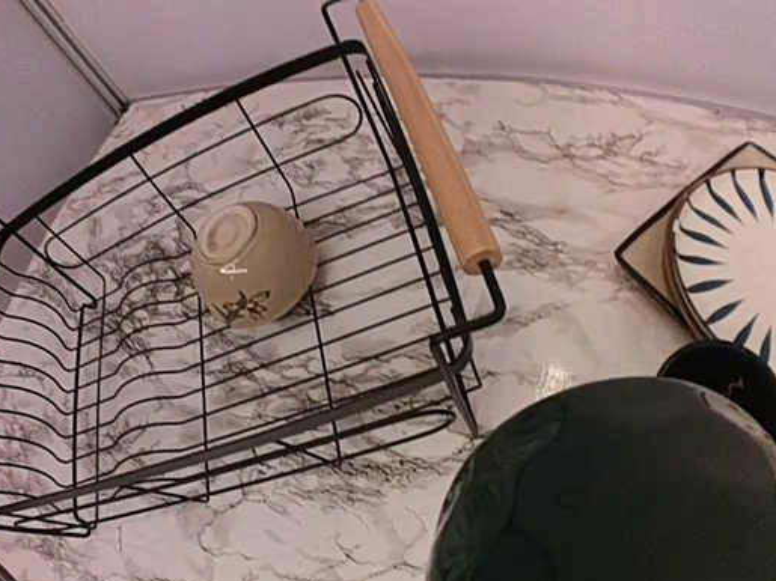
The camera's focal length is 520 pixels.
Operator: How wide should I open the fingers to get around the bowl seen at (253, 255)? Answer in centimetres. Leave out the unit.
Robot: 10.5
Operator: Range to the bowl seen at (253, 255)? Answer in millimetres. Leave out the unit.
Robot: 395
